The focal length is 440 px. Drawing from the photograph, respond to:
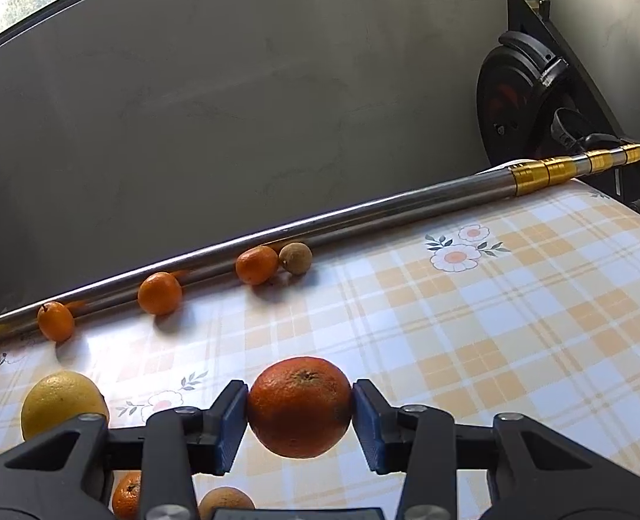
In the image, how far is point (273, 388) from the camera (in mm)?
115

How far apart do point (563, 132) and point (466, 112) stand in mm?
761

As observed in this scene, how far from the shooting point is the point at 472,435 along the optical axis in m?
0.085

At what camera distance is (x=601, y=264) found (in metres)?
0.268

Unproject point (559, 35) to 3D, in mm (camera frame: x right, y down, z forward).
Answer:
(526, -495, 766)

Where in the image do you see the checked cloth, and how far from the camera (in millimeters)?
(507, 329), 245 millimeters

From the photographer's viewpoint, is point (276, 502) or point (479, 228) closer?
point (276, 502)

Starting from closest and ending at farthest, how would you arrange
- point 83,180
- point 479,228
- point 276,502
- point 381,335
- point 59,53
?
1. point 276,502
2. point 381,335
3. point 479,228
4. point 59,53
5. point 83,180

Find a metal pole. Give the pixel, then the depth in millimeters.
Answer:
(359, 214), 376 millimeters

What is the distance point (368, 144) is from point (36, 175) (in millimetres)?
1075

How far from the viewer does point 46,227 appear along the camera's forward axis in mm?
1281

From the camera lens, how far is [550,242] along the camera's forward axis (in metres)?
0.307

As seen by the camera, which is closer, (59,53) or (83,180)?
(59,53)

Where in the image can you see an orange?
(299,407)

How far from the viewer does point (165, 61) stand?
112.2cm

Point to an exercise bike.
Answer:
(530, 87)

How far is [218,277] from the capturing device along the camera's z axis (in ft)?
1.255

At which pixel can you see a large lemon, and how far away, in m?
(63, 402), 0.212 m

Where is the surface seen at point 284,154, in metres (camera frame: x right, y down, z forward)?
(-0.104, -0.320, 1.308)

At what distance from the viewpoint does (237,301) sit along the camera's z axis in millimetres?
342

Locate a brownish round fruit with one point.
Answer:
[296,258]

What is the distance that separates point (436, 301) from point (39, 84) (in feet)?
4.425

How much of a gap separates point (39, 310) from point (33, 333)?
31 mm
